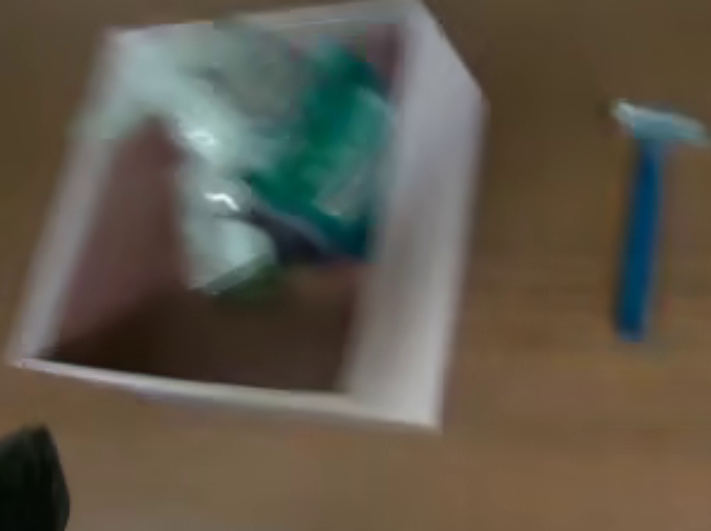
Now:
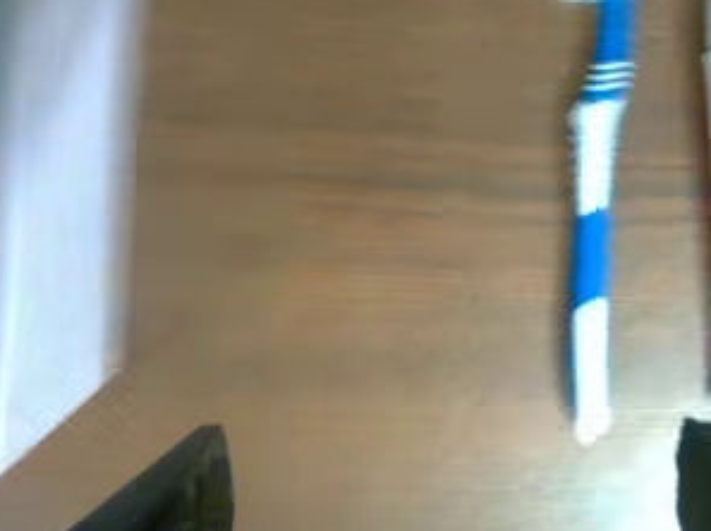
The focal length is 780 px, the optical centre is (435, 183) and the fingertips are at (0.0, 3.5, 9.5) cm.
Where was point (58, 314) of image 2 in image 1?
[416, 332]
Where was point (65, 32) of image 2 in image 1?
[432, 172]
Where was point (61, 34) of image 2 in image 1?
[429, 172]
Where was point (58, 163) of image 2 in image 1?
[423, 245]
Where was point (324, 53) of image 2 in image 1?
[589, 209]
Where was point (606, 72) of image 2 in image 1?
out of view
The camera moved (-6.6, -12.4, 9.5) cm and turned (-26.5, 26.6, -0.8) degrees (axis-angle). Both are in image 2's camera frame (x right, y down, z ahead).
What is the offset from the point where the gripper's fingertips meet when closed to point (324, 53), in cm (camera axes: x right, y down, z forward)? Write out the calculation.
Same point in image 1: (589, 209)
Lens distortion: small
Corrected for the turn = (589, 209) rotated by (26.5, -26.6, 0.8) degrees = (212, -185)
Shift in y = -185 − 53 = -238 px
Pixels from centre = -185 − 183 = -368 px
Depth = (focal length × move down − pixels from centre × move ahead) / shift = (780 × (-12.4) − (-368) × 9.5) / (-238) = (-9672 − (-3496)) / (-238) = -6176 / (-238) = 25.9 cm
Right of the camera = (x − centre x) × depth / focal length = (324 − 435) × 25.9 / 780 = -3.7 cm
Down from the camera = (y − centre y) × depth / focal length = (53 − 183) × 25.9 / 780 = -4.3 cm
Offset = (right, down, depth) − fingertips = (-3.7, -4.3, 25.9) − (0.0, 3.5, 9.5) = (-3.7, -7.8, 16.4) cm
Between the fingers? no
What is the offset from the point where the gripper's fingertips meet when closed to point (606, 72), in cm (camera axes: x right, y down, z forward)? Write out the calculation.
Same point in image 1: out of view, so can't triangulate
Depth by eye ≈ 26.2 cm
Right of the camera = (x − centre x) × depth / focal length = (606 − 435) × 26.2 / 780 = 5.7 cm
Down from the camera = (y − centre y) × depth / focal length = (72 − 183) × 26.2 / 780 = -3.7 cm
Offset = (right, down, depth) − fingertips = (5.7, -3.7, 26.2) − (0.0, 3.5, 9.5) = (5.7, -7.2, 16.7) cm
Between the fingers? no
